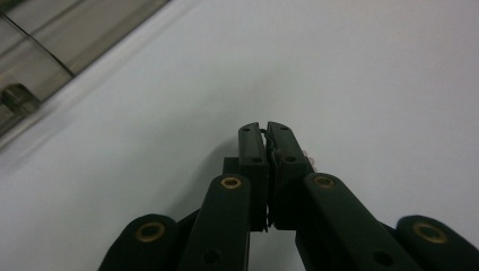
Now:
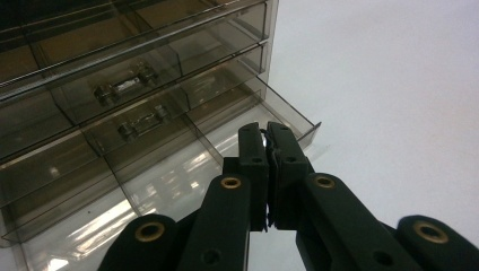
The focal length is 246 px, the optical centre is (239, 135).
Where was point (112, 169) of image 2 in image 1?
out of view
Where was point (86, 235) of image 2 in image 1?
out of view
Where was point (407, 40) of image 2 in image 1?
out of view
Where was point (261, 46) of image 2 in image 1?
out of view
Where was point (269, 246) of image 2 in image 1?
[114, 138]
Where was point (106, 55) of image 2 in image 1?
out of view
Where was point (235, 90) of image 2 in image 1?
out of view
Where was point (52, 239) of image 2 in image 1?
out of view
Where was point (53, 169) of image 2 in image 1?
out of view
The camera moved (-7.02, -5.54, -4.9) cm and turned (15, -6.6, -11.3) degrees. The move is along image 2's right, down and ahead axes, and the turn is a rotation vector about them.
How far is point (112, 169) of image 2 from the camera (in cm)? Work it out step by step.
Match in image 1: out of view, so can't triangulate
Estimated depth: about 19.5 cm
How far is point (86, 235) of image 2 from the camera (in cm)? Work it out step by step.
Match in image 1: out of view, so can't triangulate
Estimated depth: about 17.3 cm
